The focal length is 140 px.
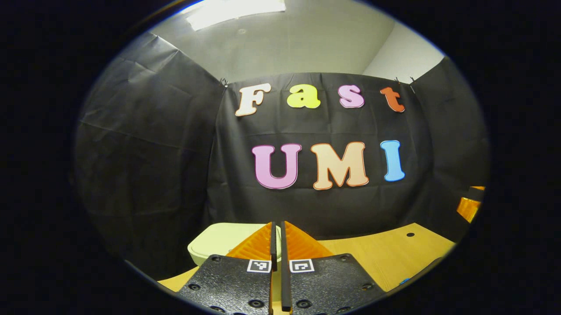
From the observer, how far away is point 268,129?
2.772 feet

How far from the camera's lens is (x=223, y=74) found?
177.0 centimetres

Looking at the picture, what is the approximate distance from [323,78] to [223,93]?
819mm

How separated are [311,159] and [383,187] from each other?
484mm

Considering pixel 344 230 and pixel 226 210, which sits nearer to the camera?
pixel 344 230

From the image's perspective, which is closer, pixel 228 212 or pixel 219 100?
pixel 228 212

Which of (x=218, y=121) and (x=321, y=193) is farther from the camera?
(x=218, y=121)

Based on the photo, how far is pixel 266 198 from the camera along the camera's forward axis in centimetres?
79.1

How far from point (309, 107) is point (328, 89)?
234 mm

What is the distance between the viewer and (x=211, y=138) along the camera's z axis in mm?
898

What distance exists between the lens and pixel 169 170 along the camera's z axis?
0.550 m

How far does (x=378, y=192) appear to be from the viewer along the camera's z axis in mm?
641

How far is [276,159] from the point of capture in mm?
806

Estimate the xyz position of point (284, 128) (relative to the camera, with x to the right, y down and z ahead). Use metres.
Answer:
(0.025, -0.209, 0.825)

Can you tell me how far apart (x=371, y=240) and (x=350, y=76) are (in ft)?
4.021

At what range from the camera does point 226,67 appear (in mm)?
1641

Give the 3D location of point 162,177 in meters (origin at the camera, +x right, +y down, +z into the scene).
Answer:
(-0.585, 0.104, 0.500)
